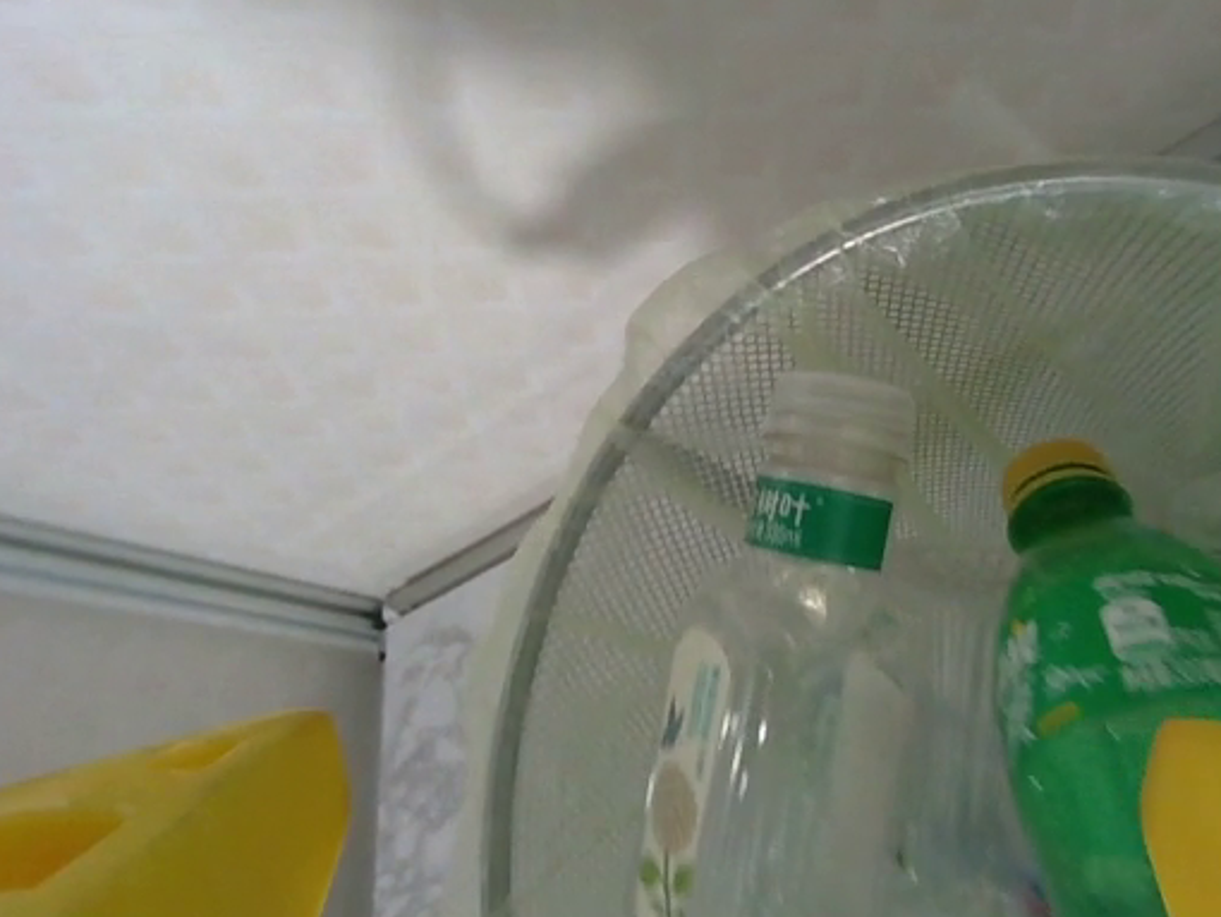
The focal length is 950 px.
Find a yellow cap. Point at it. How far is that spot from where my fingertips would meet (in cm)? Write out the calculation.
Where the fingertips would meet: pixel (745, 766), depth ≈ 9.3 cm
Yellow cap: pixel (1052, 460), depth ≈ 25.1 cm
Ahead = object depth − fingertip depth = 25.1 − 9.3 = 15.8 cm
Right of the fingertips ≈ 8.3 cm
Down from the fingertips ≈ -2.1 cm
Distance = √(ahead² + right² + down²) = √(15.8² + 8.3² + (-2.1)²) = 18.0 cm
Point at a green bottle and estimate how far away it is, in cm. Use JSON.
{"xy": [1131, 633], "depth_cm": 18.1}
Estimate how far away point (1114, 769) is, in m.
0.17
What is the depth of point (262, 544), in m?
0.76
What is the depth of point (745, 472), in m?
0.29
